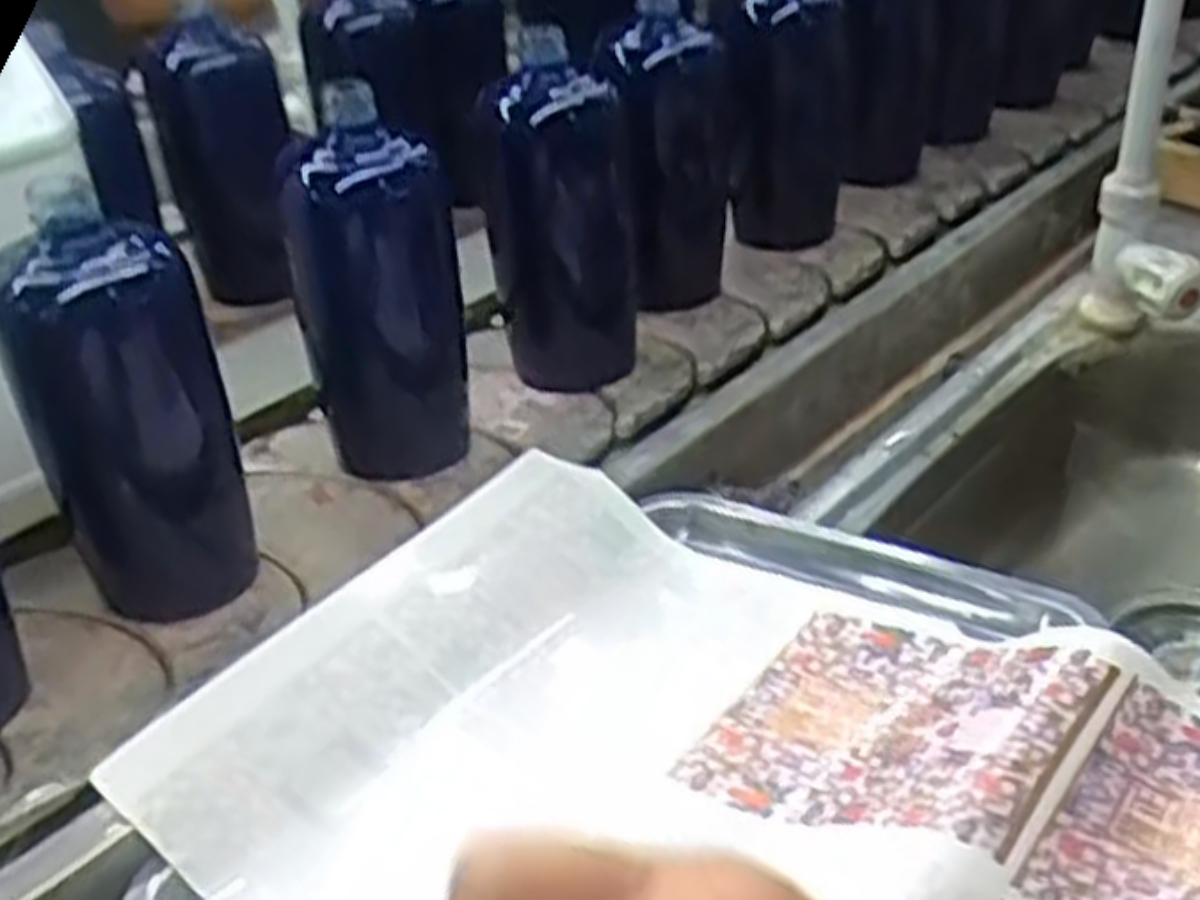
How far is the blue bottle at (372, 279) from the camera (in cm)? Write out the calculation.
Endpoints: (344, 81), (408, 481)
Real span ≈ 21.0 cm
Span in pixels = √((408 - 344)² + (481 - 81)²) = 405 px
Focal length ≈ 1360 px
Depth = focal length × real span / span in pixels = 1360 × 21.0 / 405 = 70.5 cm
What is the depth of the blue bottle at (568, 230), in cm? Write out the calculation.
Endpoints: (540, 24), (575, 393)
Real span ≈ 21.8 cm
Span in pixels = √((575 - 540)² + (393 - 24)²) = 371 px
Depth = focal length × real span / span in pixels = 1360 × 21.8 / 371 = 79.9 cm
